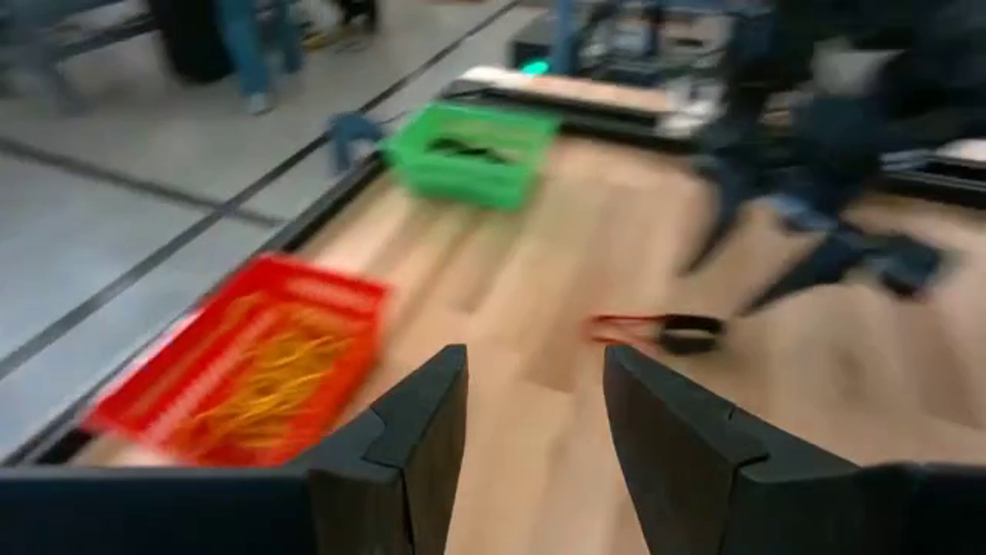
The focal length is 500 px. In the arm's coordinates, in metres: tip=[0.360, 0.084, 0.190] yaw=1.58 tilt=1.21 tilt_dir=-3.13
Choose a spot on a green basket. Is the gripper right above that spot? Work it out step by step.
Green basket: pixel (442, 174)
Going straight down, the gripper lands: below the picture
Error right in the picture ≈ -0.066 m
Error up in the picture ≈ 0.378 m
Picture right, in the arm's axes = (cos(yaw), sin(yaw)) = (cos(1.58), sin(1.58)) = (-0.009, 1.000)
Picture up, in the arm's axes = (-sin(yaw), cos(yaw)) = (-1.000, -0.009)
Move = error right × picture right + error up × picture up = -0.066 × (-0.009, 1.000) + 0.378 × (-1.000, -0.009) = (-0.377, -0.069) m
Target = tip + move = (0.360, 0.084) + (-0.377, -0.069) = (-0.017, 0.015) m
Distance to move = √((-0.377)² + (-0.069)²) = 0.383 m
Lined up (within 0.02 m)? 0.383 ≥ 0.02, so no
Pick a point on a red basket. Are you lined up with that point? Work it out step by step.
Red basket: pixel (156, 409)
Going straight down, the gripper lands: below the picture
Error right in the picture ≈ -0.221 m
Error up in the picture ≈ 0.110 m
Picture right, in the arm's axes = (cos(yaw), sin(yaw)) = (cos(1.58), sin(1.58)) = (-0.009, 1.000)
Picture up, in the arm's axes = (-sin(yaw), cos(yaw)) = (-1.000, -0.009)
Move = error right × picture right + error up × picture up = -0.221 × (-0.009, 1.000) + 0.110 × (-1.000, -0.009) = (-0.108, -0.222) m
Target = tip + move = (0.360, 0.084) + (-0.108, -0.222) = (0.252, -0.138) m
Distance to move = √((-0.108)² + (-0.222)²) = 0.247 m
Lined up (within 0.02 m)? 0.247 ≥ 0.02, so no
